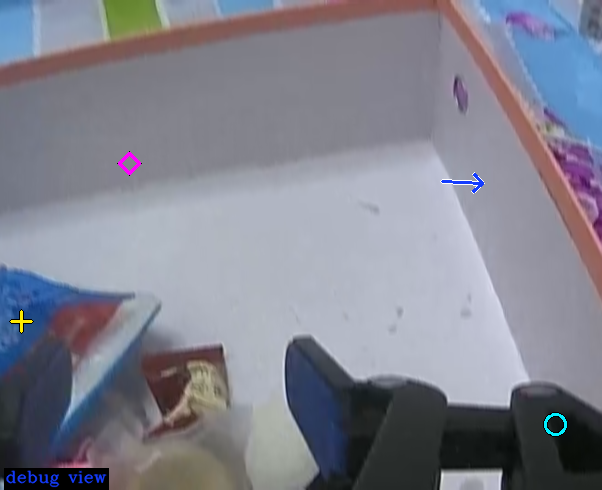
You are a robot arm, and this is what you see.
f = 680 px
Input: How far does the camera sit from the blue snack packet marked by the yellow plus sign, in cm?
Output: about 28.8 cm
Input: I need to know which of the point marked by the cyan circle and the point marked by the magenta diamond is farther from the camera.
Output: the point marked by the magenta diamond
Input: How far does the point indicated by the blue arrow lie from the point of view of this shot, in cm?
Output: about 36.3 cm
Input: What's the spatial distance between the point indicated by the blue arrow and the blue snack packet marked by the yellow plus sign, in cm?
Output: about 24.7 cm
